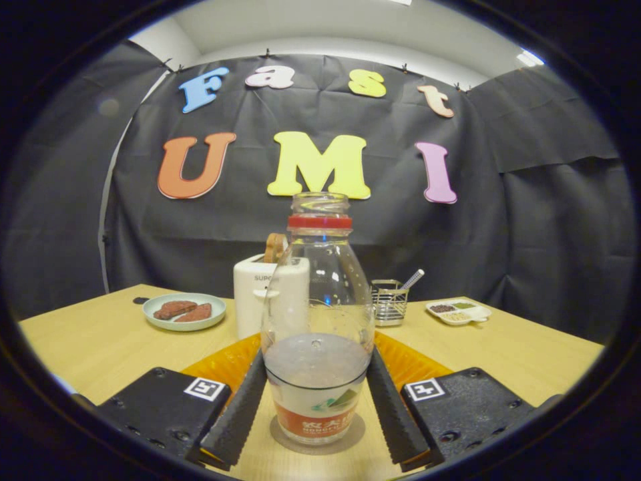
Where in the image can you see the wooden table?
(104, 344)

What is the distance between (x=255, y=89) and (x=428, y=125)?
77.7 cm

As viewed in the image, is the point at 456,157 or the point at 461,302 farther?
the point at 456,157

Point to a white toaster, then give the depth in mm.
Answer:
(252,293), 300 mm

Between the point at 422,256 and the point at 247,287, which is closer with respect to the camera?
the point at 247,287

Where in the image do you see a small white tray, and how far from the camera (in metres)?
[459,310], 0.465 metres

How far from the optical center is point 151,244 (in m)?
0.611

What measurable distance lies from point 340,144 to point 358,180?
0.170 m

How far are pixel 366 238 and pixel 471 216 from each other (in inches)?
18.80

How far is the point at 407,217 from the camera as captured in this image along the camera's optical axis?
0.692 m

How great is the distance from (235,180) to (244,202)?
0.314 feet

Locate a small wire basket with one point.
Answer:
(388, 302)

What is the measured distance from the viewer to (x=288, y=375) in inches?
3.36

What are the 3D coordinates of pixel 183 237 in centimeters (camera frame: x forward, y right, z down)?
(62.4, -45.0, -1.6)

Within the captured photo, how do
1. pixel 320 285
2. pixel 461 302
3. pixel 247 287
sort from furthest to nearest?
pixel 461 302
pixel 247 287
pixel 320 285

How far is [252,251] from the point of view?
2.096 feet

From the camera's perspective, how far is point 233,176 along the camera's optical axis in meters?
0.658

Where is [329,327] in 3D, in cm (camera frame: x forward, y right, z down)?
(8.9, 0.4, 4.3)

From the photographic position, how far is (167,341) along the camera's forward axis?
0.260m

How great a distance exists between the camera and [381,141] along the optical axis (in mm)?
724

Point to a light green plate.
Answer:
(185,312)

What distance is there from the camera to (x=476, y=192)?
73.6cm

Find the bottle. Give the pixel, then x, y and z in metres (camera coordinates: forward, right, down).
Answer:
(316, 314), at (0.090, -0.002, 0.037)
